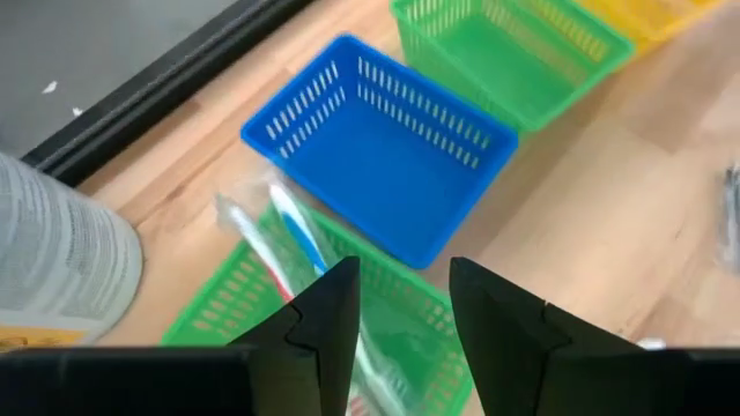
The blue bin located at (389, 148) — how far ahead of the fingertips along the approach axis?
a) 11.2 centimeters
b) 36.8 centimeters
c) 66.7 centimeters
d) 20.3 centimeters
d
